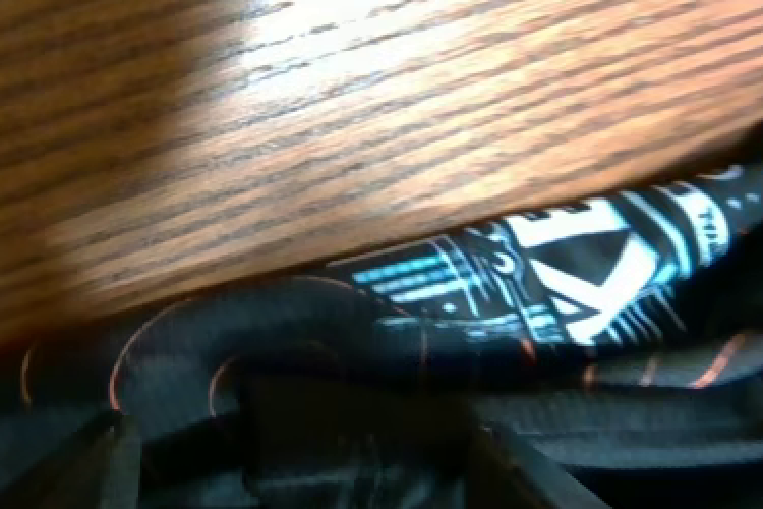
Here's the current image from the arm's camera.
Measured left/right from the fingertips, the fabric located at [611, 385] sits 5.0 centimetres right.
Ignoring sideways offset, the fabric is ahead of the fingertips along the gripper's axis by 1.3 centimetres.
